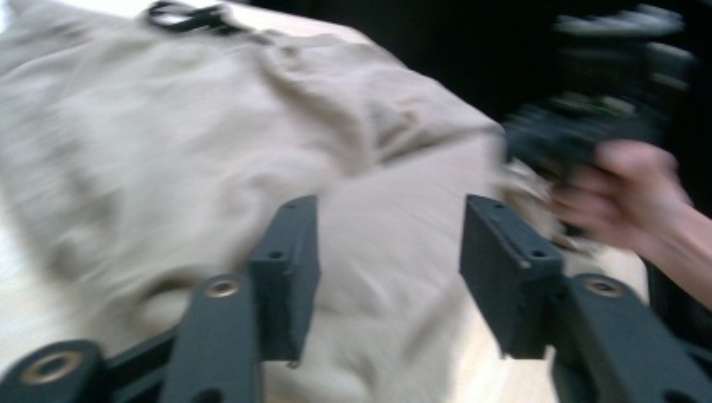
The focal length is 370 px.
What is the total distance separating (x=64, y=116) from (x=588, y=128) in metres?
0.326

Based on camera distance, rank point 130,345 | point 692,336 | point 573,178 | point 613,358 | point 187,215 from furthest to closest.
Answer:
point 692,336 > point 573,178 > point 187,215 > point 130,345 > point 613,358

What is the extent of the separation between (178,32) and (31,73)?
0.137 m

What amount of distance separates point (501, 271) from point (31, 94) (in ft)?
0.882

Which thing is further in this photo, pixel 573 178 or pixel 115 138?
pixel 573 178

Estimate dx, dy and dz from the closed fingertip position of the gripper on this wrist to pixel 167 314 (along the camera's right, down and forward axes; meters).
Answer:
(-0.092, 0.042, 0.045)

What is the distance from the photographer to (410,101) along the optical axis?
1.383 feet

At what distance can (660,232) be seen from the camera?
286 mm

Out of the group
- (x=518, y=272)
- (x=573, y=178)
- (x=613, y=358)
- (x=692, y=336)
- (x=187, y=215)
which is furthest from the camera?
(x=692, y=336)

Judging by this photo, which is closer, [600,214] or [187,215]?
[187,215]

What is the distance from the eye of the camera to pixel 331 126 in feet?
0.997

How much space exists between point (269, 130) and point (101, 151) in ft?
0.374

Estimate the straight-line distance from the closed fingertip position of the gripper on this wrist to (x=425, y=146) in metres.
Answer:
0.281

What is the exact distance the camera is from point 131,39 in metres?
0.282

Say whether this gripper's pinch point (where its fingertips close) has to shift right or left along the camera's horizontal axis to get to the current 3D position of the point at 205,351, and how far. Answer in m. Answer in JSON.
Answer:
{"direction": "left", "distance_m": 0.031}

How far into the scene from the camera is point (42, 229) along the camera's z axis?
16.2cm

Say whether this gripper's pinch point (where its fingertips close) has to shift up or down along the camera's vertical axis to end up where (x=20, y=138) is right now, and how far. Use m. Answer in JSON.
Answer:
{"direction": "up", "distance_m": 0.040}

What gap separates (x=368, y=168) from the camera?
282 millimetres

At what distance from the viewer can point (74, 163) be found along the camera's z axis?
192 mm

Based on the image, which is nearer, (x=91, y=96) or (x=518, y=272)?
(x=518, y=272)

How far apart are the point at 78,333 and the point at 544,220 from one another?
39.6cm

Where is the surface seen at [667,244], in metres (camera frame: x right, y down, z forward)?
(0.248, 0.034, 0.288)

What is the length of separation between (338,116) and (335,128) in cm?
1.1

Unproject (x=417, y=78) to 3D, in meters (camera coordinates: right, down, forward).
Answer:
(0.084, -0.171, 0.502)

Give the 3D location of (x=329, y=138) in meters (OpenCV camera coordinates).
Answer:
(-0.022, -0.052, 0.300)

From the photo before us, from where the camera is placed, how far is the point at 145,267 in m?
0.172

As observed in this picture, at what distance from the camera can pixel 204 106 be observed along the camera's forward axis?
27.7cm
